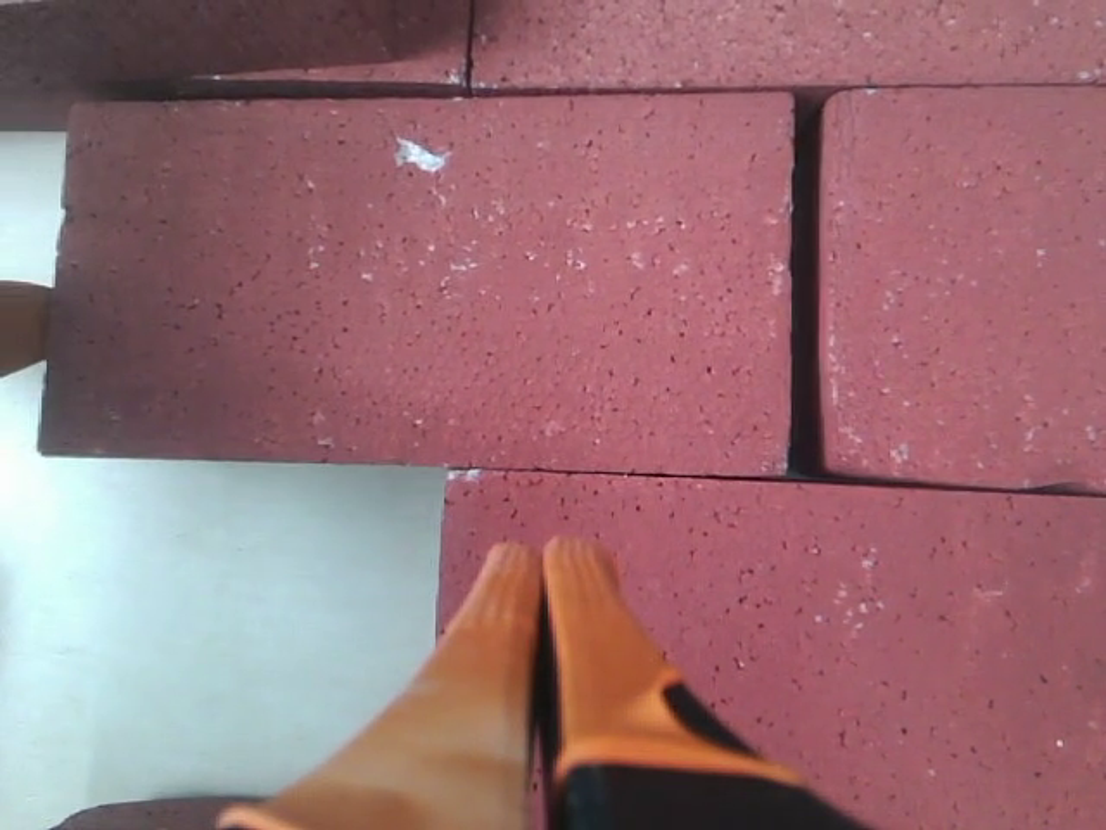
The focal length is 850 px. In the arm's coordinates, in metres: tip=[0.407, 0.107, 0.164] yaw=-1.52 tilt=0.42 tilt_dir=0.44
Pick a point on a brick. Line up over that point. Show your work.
Brick: at (965, 194)
Going straight down, the gripper lands at: (616, 500)
Error right in the picture ≈ 0.099 m
Error up in the picture ≈ 0.092 m
Picture right, in the arm's axes = (cos(yaw), sin(yaw)) = (cos(-1.52), sin(-1.52)) = (0.051, -0.999)
Picture up, in the arm's axes = (-sin(yaw), cos(yaw)) = (0.999, 0.051)
Move = error right * picture right + error up * picture up = 0.099 * (0.051, -0.999) + 0.092 * (0.999, 0.051) = (0.097, -0.094) m
New position = tip + move = (0.407, 0.107) + (0.097, -0.094) = (0.504, 0.013) m
Length of the move = sqrt(0.097^2 + (-0.094)^2) = 0.135 m
Lined up before moving (within 0.02 m)? 0.135 >= 0.02, so no
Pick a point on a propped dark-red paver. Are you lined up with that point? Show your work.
Propped dark-red paver: at (531, 284)
Going straight down, the gripper lands at: (616, 500)
Error right in the picture ≈ -0.029 m
Error up in the picture ≈ 0.066 m
Picture right, in the arm's axes = (cos(yaw), sin(yaw)) = (cos(-1.52), sin(-1.52)) = (0.051, -0.999)
Picture up, in the arm's axes = (-sin(yaw), cos(yaw)) = (0.999, 0.051)
Move = error right * picture right + error up * picture up = -0.029 * (0.051, -0.999) + 0.066 * (0.999, 0.051) = (0.064, 0.032) m
New position = tip + move = (0.407, 0.107) + (0.064, 0.032) = (0.471, 0.139) m
Length of the move = sqrt(0.064^2 + 0.032^2) = 0.072 m
Lined up (within 0.02 m)? 0.072 >= 0.02, so no
